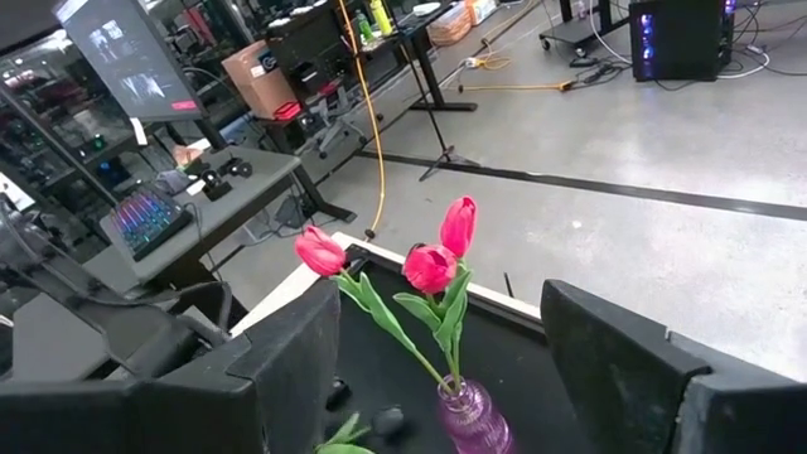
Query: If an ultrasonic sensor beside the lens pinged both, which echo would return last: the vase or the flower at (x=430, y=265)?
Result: the vase
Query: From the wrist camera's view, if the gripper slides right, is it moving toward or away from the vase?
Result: toward
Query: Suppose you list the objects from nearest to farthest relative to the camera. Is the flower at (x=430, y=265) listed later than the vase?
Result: no
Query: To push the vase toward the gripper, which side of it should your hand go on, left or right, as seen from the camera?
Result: right
